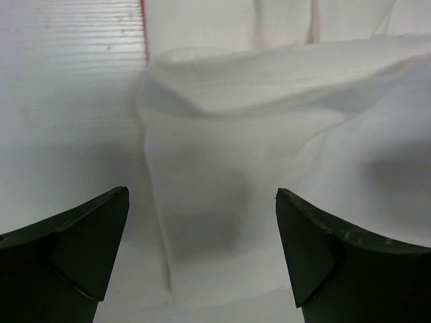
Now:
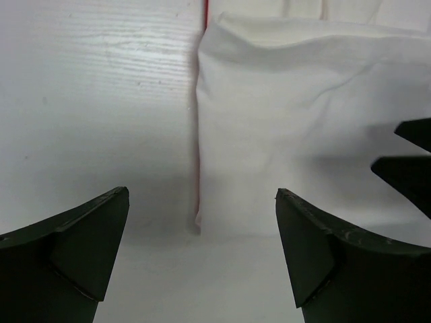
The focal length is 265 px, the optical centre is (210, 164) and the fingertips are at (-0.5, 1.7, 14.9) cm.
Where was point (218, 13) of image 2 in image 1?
[162, 50]
